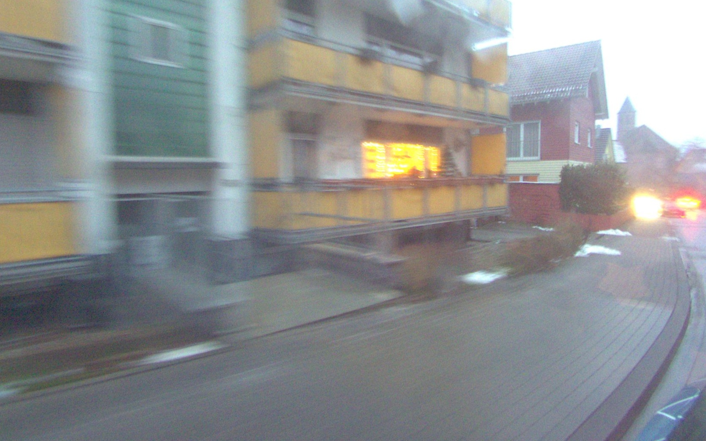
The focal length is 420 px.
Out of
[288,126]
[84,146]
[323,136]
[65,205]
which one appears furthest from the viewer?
[323,136]

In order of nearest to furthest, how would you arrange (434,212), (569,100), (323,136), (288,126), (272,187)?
(272,187) → (288,126) → (323,136) → (434,212) → (569,100)

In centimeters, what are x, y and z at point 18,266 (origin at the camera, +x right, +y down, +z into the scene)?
(-438, 58, 534)

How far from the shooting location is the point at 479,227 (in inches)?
727

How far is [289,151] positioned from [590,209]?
1506 cm

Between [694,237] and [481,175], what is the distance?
11.7 meters

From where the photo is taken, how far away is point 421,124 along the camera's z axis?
43.4 feet

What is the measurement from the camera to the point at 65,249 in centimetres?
567

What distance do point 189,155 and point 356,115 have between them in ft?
15.6

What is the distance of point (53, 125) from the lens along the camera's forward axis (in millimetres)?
6659

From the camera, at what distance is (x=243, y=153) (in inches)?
356

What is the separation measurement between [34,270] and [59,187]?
1.90 metres

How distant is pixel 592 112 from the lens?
1038 inches

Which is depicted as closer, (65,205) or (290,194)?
(65,205)

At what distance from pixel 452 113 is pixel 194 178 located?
7118mm

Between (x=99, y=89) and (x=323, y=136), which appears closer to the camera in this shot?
(x=99, y=89)

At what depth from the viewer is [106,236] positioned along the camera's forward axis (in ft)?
24.2

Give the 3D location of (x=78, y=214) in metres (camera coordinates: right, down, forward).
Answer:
(-3.91, -0.08, 5.81)

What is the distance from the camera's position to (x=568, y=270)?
27.5 ft

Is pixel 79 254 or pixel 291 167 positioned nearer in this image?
pixel 79 254

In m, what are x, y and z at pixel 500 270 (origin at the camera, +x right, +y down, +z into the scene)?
(2.72, 0.89, 8.01)

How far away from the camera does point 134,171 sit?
8100mm

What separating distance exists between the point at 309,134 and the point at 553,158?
1642cm
